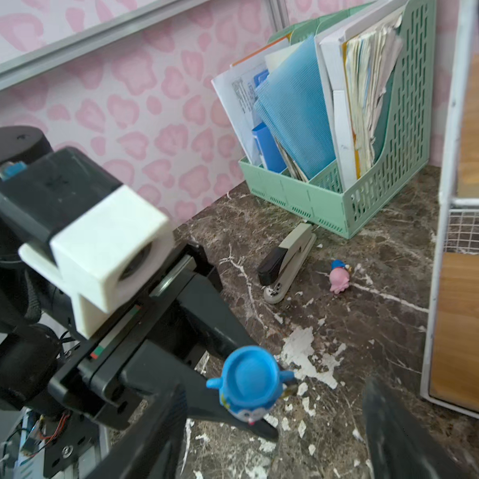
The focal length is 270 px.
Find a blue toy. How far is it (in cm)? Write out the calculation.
Location: (251, 384)
Edges: (226, 359), (274, 404)
Apparent size = sqrt((274 - 226)^2 + (404 - 359)^2) = 66 px
Actual size ≈ 2.6 cm
Depth = focal length * actual size / apparent size = 270 * 2.6 / 66 = 10.6 cm
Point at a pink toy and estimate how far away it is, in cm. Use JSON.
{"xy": [339, 278], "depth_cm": 39.8}
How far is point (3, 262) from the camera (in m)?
0.15
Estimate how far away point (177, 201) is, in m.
0.73
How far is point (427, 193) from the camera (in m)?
0.49
